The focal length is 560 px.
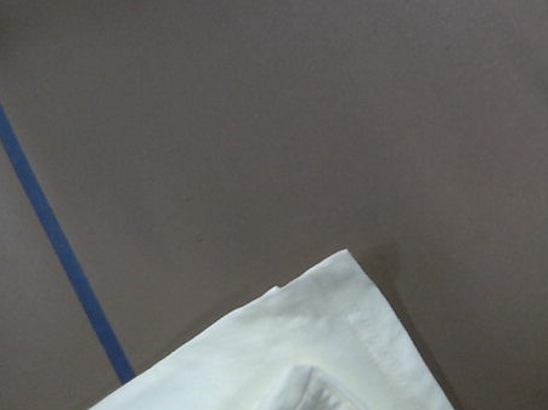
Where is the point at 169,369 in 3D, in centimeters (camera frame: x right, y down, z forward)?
(-5.3, 8.5, 30.1)

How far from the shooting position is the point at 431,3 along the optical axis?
24.8 cm

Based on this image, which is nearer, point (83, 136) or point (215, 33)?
point (215, 33)

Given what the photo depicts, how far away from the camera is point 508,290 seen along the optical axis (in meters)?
0.245

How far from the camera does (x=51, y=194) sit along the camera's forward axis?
12.64 inches

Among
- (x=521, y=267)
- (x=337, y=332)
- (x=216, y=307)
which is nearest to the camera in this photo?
(x=521, y=267)

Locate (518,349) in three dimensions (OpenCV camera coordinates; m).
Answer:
(0.108, 0.065, 0.245)

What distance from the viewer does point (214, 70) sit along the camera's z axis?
28.5 cm

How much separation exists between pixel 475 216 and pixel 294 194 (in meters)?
0.086

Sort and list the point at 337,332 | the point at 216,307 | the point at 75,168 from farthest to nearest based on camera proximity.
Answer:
the point at 75,168 → the point at 216,307 → the point at 337,332

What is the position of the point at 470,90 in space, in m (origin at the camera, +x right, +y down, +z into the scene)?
(0.089, -0.052, 0.245)

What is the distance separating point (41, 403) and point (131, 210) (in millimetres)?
123

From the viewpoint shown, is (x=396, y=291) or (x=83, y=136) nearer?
(x=396, y=291)

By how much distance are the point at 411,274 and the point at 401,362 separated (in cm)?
4.0

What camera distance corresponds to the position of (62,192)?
1.046 ft

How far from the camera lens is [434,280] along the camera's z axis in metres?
0.256

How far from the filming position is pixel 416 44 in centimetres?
25.1

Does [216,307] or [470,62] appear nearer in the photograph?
[470,62]

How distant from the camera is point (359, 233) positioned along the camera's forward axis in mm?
267

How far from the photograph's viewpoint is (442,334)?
25.6 centimetres

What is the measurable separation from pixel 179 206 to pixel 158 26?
3.73 inches

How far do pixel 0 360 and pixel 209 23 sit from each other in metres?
0.224

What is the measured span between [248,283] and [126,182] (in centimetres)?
8.5
